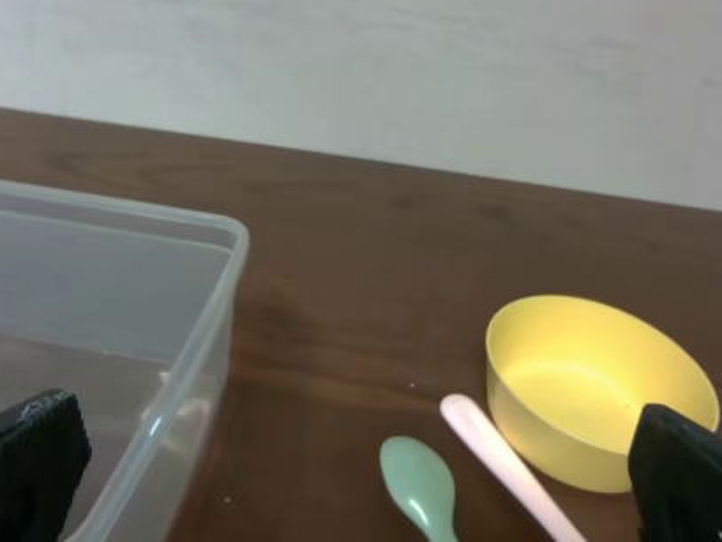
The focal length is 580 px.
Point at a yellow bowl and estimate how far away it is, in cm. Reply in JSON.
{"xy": [585, 364], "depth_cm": 35.5}
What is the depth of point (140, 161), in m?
0.545
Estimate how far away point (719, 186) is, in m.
0.586
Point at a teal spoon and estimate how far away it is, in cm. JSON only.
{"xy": [415, 470], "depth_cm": 28.3}
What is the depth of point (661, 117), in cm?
55.8
